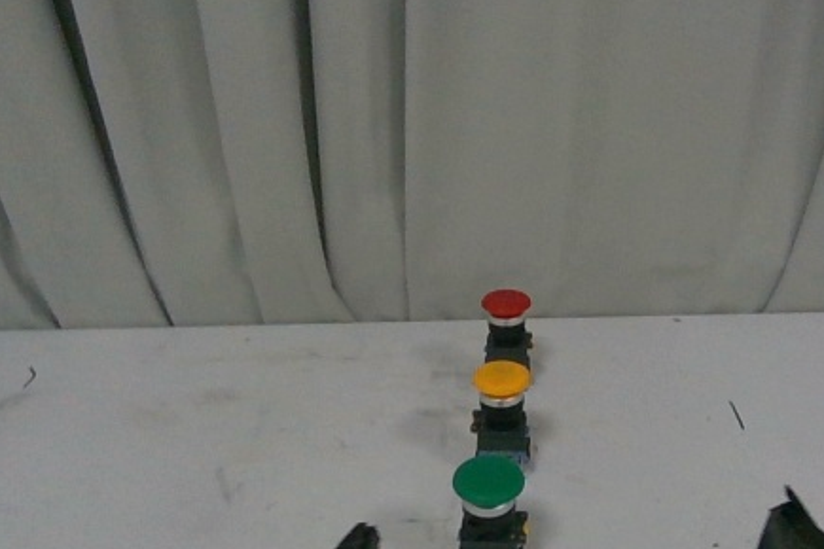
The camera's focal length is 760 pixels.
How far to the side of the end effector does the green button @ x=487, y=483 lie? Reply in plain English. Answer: The lateral move that lines the hand up with the green button @ x=487, y=483 is 0.4 cm to the left.
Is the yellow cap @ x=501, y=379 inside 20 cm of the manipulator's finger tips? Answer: No.
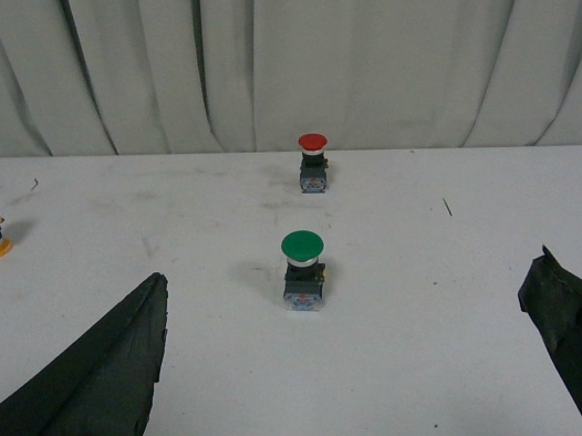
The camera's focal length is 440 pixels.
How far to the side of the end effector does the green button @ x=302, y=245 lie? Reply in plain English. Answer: The lateral move that lines the hand up with the green button @ x=302, y=245 is 0.2 cm to the left.
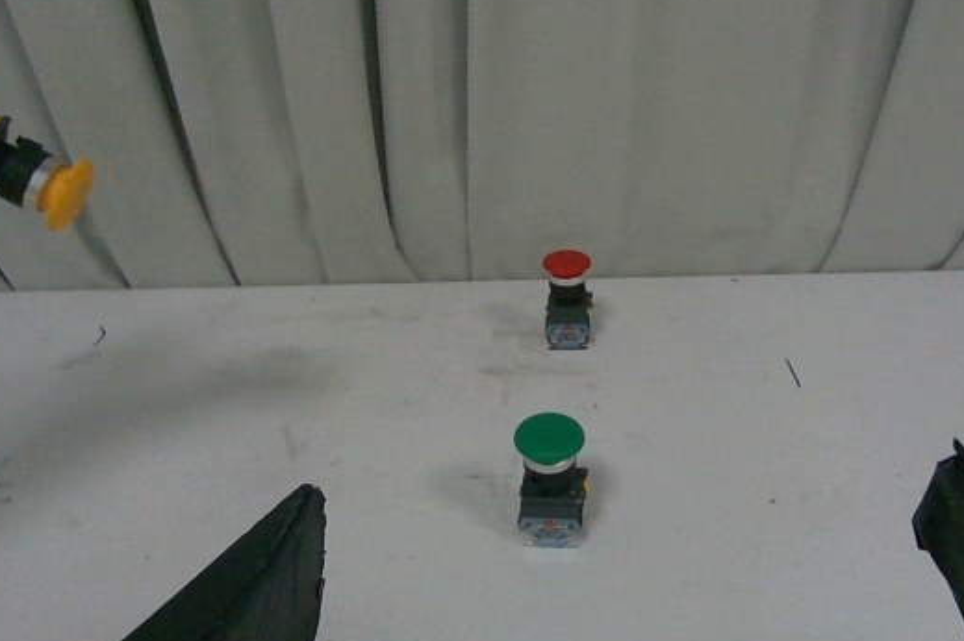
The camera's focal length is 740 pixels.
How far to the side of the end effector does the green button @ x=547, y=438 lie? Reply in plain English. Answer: The lateral move that lines the hand up with the green button @ x=547, y=438 is 0.4 cm to the left.
